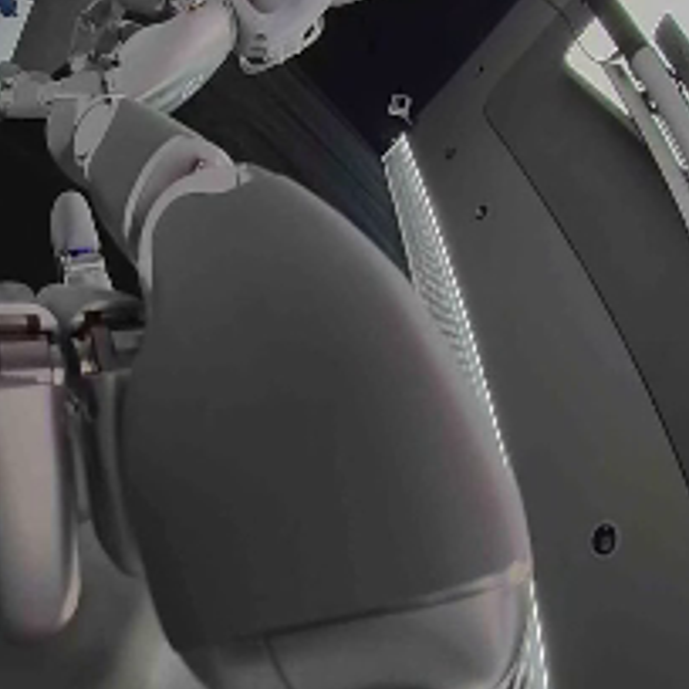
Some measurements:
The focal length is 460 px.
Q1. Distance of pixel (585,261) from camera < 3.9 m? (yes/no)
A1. yes

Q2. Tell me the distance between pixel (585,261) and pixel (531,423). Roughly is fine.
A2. 0.6 m

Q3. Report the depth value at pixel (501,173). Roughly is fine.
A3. 2.3 m

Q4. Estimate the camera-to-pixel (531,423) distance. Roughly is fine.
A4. 1.8 m

